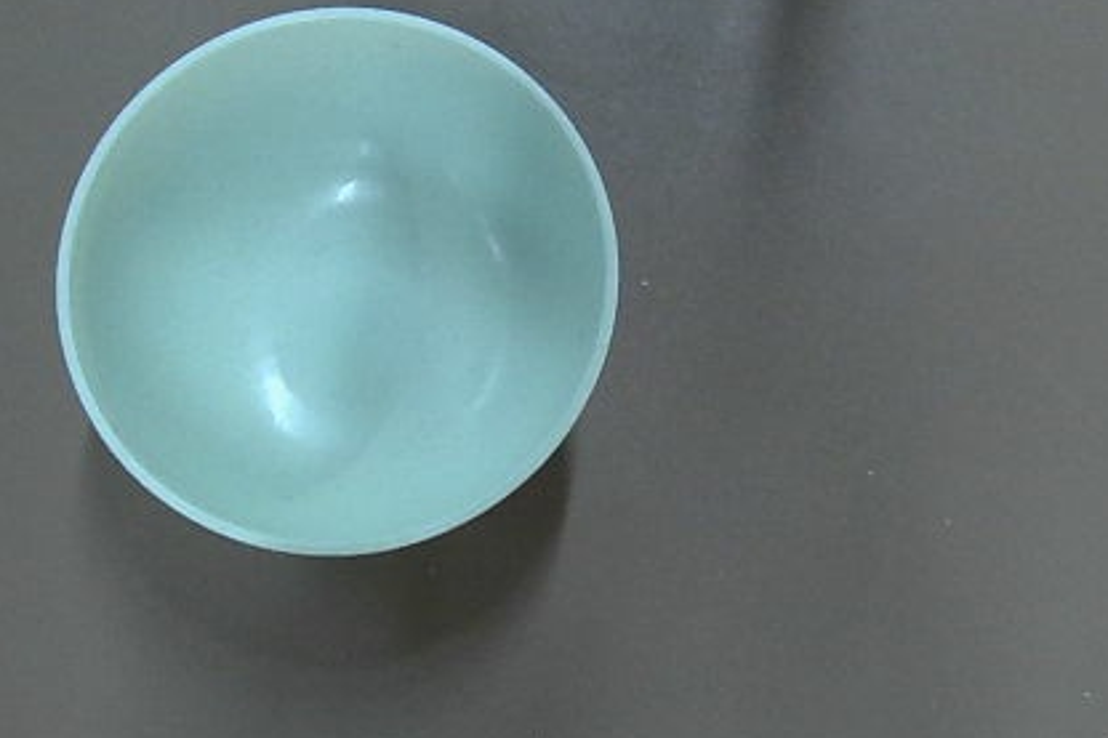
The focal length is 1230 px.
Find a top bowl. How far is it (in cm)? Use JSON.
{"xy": [336, 262], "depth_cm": 35.1}
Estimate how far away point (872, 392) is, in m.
0.344
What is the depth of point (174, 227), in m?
0.327
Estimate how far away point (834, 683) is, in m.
0.336
